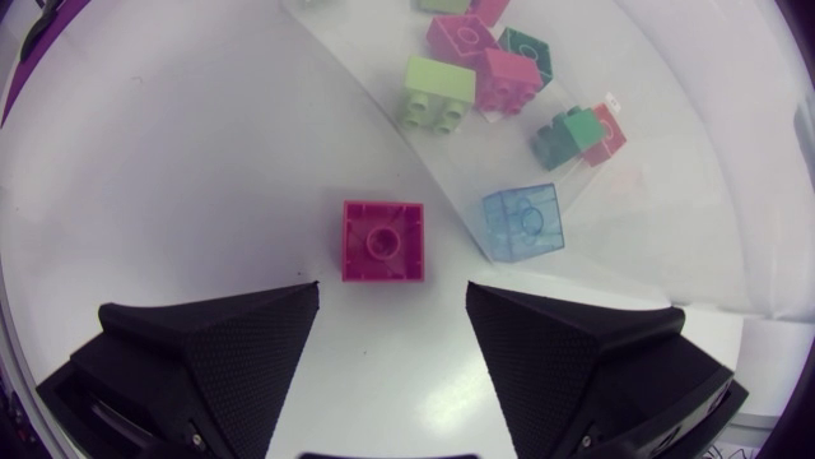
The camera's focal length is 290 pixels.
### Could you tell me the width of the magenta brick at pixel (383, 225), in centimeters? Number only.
3.1

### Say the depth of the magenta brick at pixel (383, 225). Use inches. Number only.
4.6

